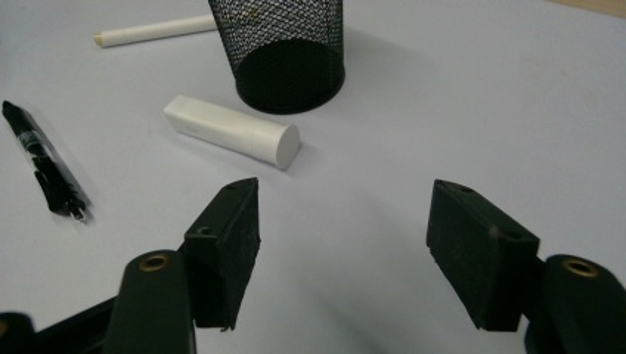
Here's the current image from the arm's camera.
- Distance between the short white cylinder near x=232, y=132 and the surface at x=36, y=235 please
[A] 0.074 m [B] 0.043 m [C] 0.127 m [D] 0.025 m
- [C]
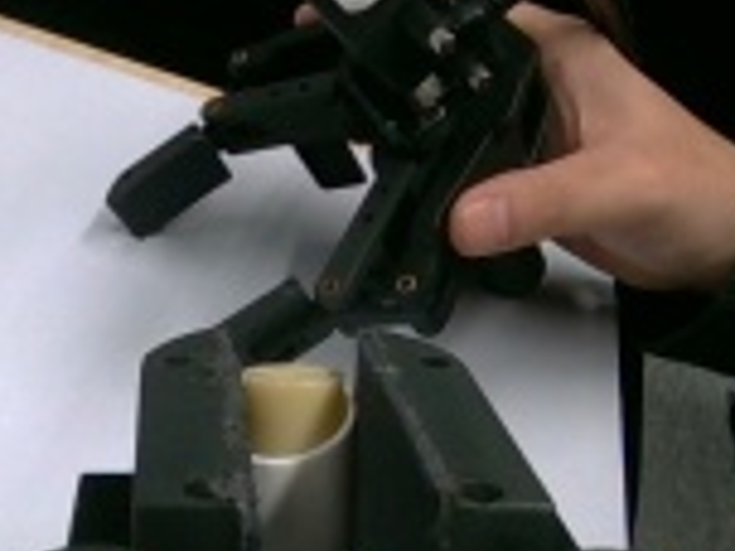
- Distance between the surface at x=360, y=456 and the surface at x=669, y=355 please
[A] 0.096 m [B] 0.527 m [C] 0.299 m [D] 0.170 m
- [C]
